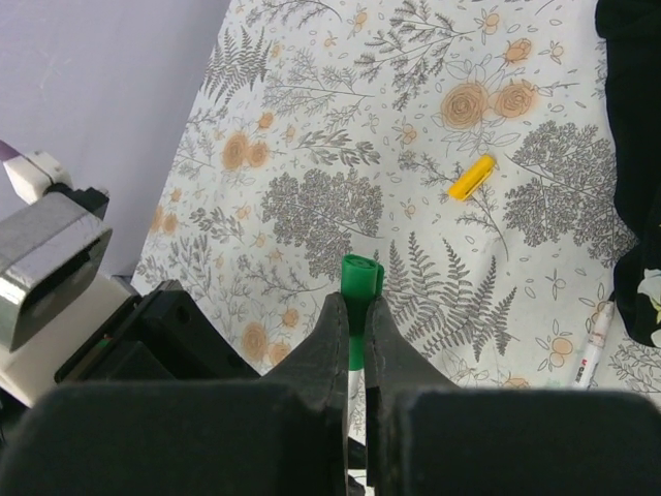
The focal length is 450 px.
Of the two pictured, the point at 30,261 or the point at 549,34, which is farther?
the point at 549,34

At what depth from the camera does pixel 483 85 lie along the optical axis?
1.139ft

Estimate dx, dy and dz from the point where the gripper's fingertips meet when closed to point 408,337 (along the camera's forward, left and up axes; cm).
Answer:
(21.0, -5.4, -5.3)

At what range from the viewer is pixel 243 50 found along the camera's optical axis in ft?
1.80

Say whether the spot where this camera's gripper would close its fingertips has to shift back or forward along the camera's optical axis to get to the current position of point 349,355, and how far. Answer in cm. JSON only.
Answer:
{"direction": "back", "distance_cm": 5.6}

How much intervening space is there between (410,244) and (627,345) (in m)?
0.17

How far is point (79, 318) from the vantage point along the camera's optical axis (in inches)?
7.24

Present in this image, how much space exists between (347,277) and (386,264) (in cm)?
24.6

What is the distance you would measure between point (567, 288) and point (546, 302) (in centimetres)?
1.6

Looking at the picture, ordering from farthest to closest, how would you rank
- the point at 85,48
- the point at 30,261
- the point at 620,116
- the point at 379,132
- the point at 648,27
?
the point at 85,48, the point at 379,132, the point at 620,116, the point at 648,27, the point at 30,261

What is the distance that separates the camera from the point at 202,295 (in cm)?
53.3

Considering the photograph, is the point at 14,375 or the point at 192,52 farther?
the point at 192,52

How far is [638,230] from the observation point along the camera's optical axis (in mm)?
248

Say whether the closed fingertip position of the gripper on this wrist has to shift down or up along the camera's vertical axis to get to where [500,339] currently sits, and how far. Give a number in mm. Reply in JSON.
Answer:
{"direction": "down", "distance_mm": 47}

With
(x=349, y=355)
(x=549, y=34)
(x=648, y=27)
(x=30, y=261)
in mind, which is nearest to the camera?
(x=349, y=355)

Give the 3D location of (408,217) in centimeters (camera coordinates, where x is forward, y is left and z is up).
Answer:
(37.4, -6.6, 2.6)

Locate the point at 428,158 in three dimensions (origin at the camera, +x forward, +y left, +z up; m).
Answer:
(0.369, -0.082, 0.074)

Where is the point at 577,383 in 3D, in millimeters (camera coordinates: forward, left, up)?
(276, -160, -88)

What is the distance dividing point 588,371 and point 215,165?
44.8cm

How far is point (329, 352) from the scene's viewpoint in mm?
95

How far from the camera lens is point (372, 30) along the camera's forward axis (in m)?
0.43

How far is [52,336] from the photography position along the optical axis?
0.570 feet

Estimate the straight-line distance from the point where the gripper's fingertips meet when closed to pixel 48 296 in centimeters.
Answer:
10.4

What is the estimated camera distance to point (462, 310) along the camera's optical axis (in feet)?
1.09

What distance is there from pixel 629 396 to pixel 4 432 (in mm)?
262

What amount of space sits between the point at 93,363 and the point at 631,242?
0.982ft

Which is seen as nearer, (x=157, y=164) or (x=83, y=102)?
(x=83, y=102)
